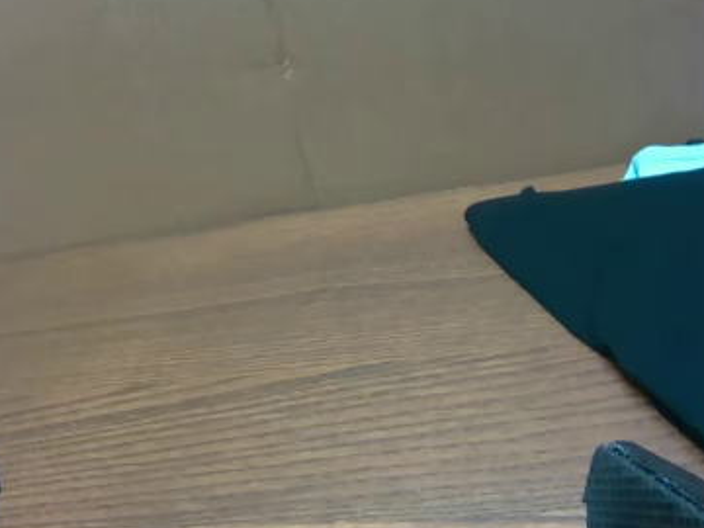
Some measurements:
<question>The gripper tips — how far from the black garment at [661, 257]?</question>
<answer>About 0.400 metres straight-line.</answer>
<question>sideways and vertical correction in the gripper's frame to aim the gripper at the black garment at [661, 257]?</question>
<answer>It's 0.241 metres to the right and 0.109 metres down in the gripper's frame.</answer>
